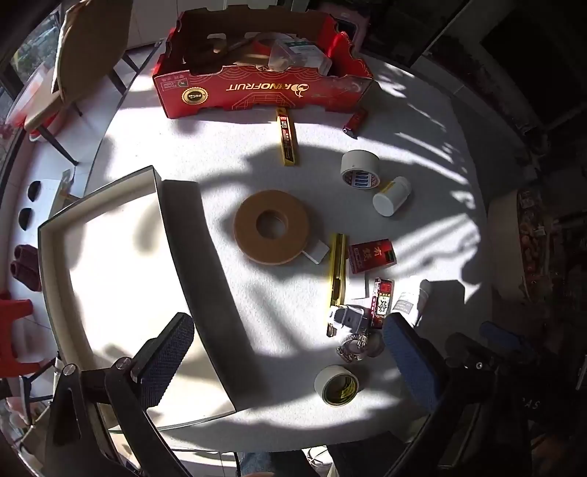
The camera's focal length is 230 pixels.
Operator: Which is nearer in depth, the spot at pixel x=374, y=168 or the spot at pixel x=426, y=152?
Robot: The spot at pixel x=374, y=168
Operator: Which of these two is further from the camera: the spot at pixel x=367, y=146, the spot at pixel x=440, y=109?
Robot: The spot at pixel x=440, y=109
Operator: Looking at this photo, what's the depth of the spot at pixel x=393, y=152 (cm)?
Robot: 29.3 cm
